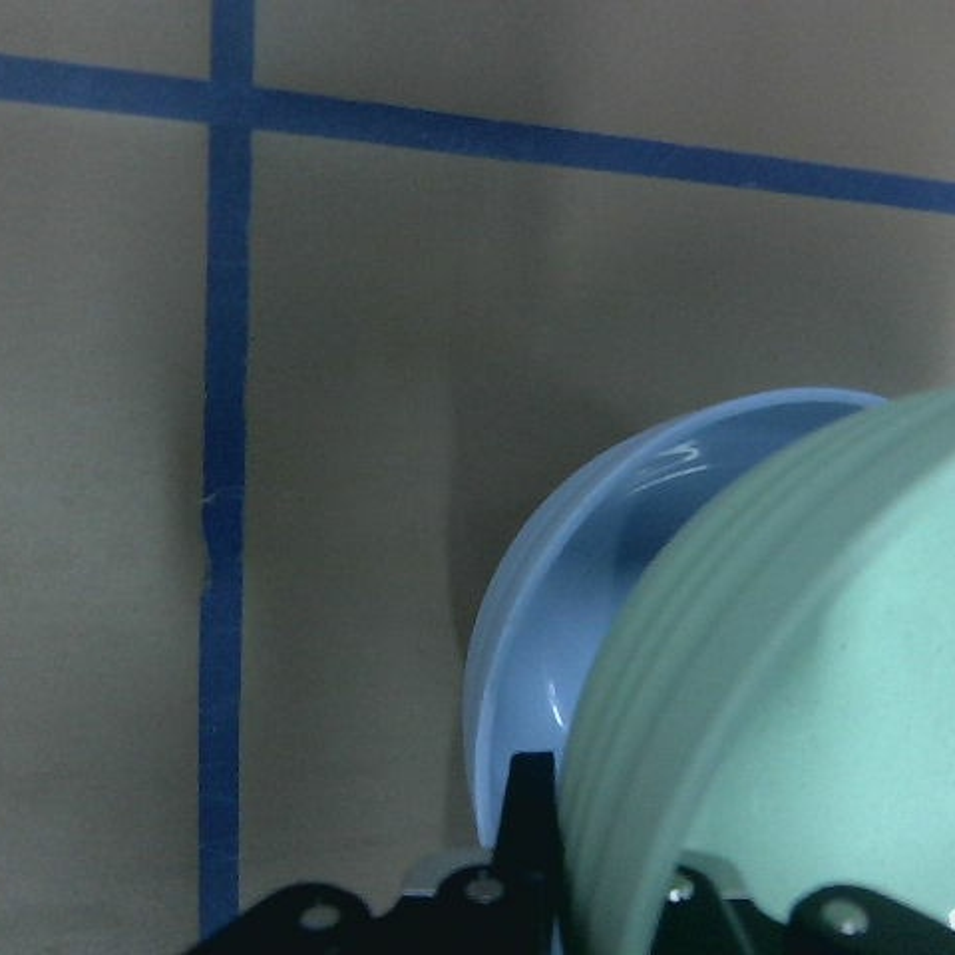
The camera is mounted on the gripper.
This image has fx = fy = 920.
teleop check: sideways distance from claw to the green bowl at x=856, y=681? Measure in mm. Close to 53 mm to the right.
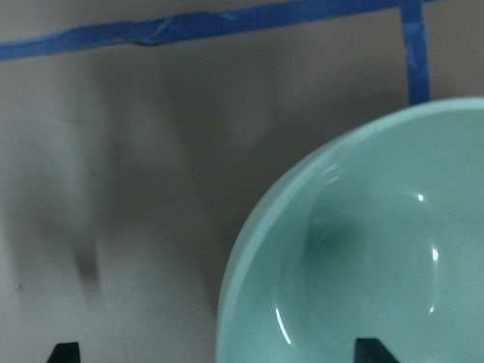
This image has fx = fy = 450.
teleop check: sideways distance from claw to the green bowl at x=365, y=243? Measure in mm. Close to 67 mm to the right.
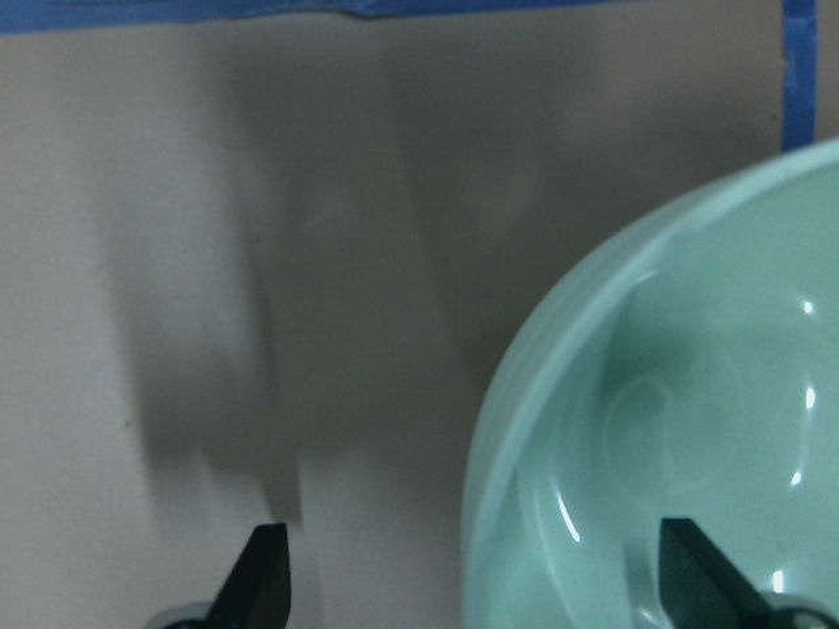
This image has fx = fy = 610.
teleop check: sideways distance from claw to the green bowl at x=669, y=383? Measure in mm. Close to 53 mm to the right.
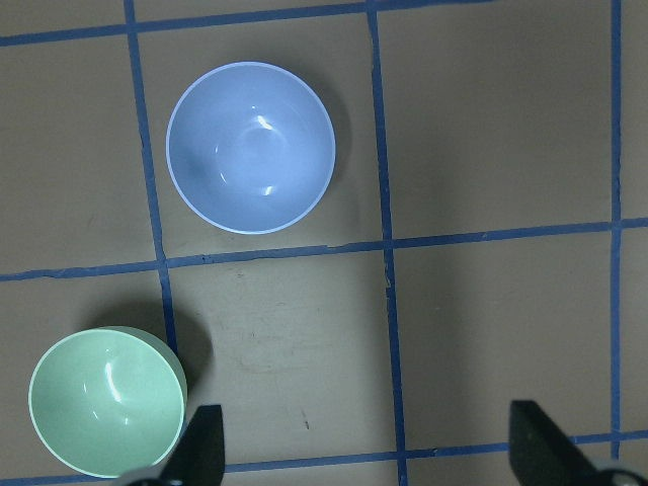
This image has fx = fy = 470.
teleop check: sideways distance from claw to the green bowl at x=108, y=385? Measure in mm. Close to 251 mm to the left.
